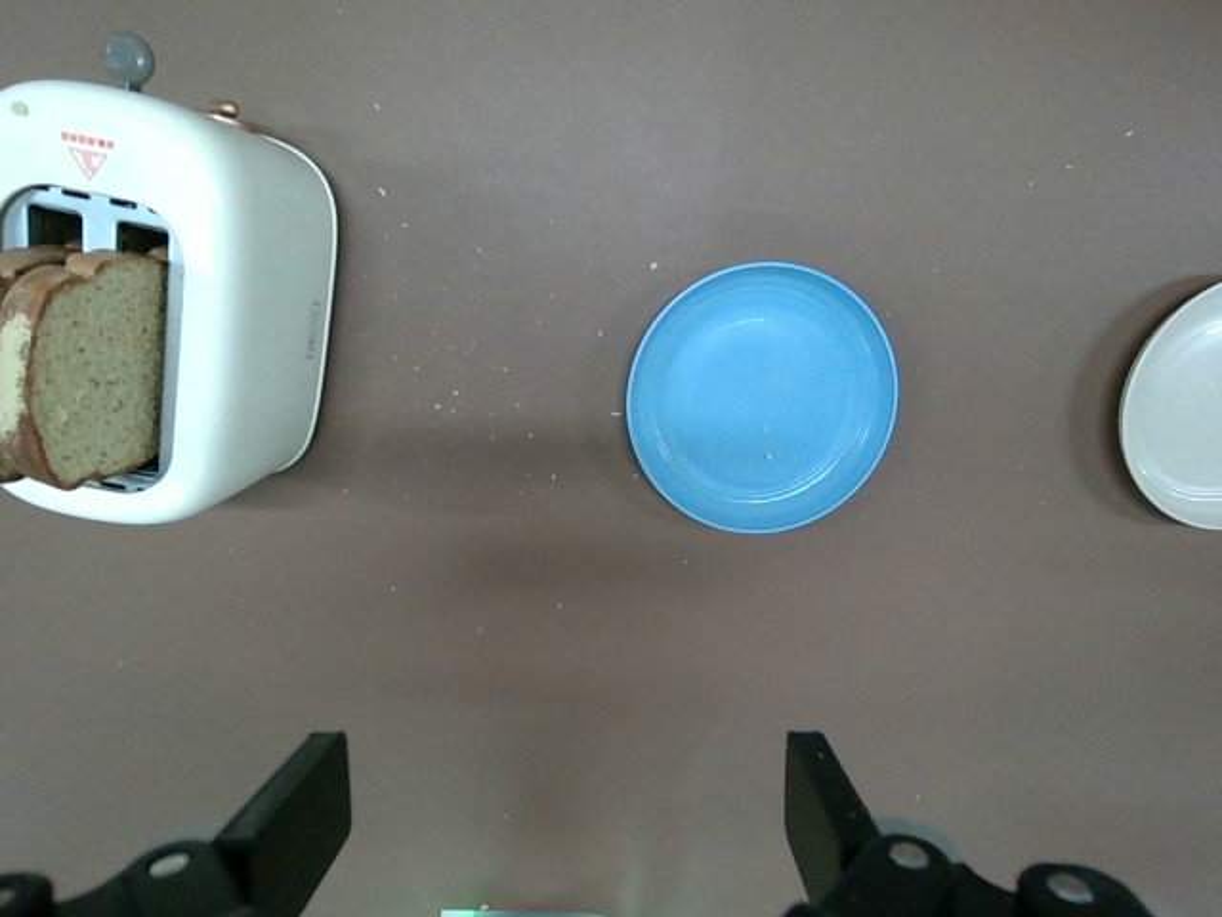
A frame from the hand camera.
Quick one: is the blue plate at pixel (760, 383) under 10 cm wide? No.
